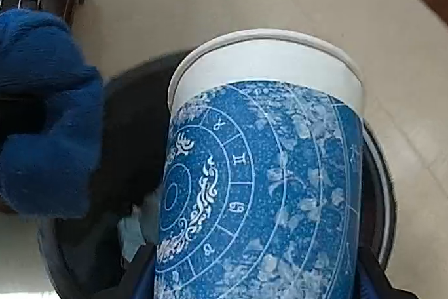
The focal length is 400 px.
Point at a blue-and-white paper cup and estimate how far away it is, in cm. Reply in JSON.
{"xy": [261, 191], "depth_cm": 9.1}
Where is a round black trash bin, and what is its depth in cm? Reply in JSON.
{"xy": [82, 250], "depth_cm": 28.1}
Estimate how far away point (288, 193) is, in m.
0.09
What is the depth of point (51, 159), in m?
0.12
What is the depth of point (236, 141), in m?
0.10
